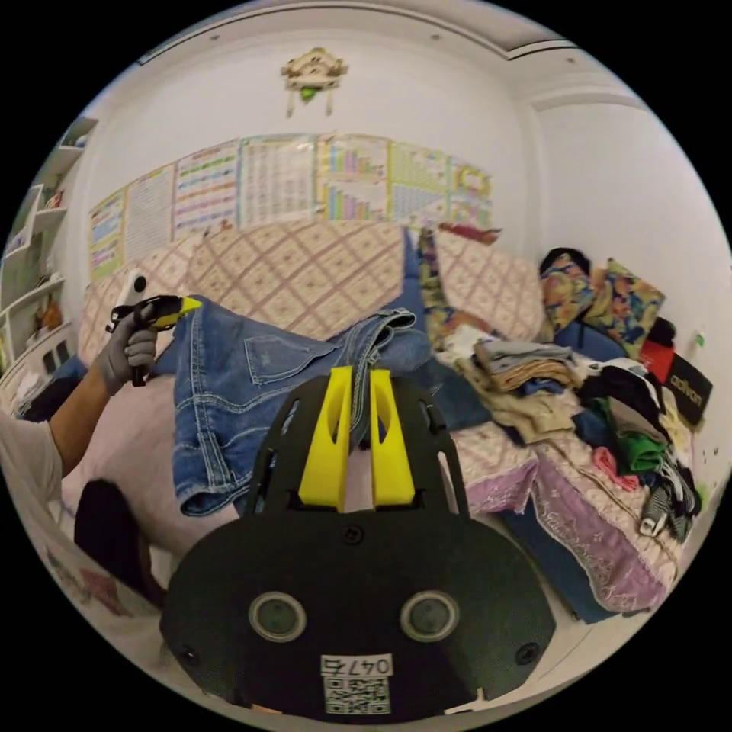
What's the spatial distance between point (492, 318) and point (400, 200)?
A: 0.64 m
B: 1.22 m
B

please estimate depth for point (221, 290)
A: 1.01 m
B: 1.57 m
A

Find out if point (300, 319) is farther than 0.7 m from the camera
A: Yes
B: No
A

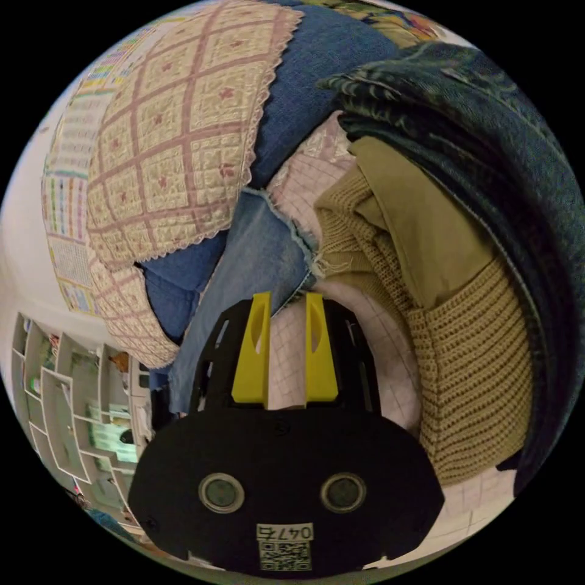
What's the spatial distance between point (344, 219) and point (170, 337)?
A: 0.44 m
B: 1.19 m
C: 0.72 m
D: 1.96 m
B

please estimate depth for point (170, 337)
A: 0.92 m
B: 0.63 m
A

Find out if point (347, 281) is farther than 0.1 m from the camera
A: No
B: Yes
B

